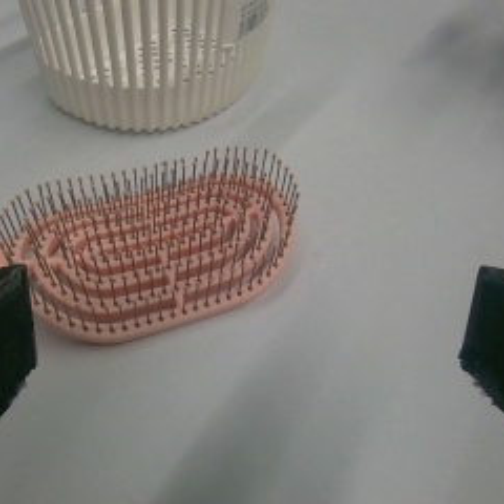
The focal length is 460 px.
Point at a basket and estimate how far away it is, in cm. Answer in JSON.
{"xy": [150, 61], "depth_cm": 21.9}
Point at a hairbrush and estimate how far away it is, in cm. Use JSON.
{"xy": [150, 246], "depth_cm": 19.8}
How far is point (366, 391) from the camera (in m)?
0.18
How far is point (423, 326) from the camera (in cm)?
19.6
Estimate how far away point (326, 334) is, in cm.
19.0
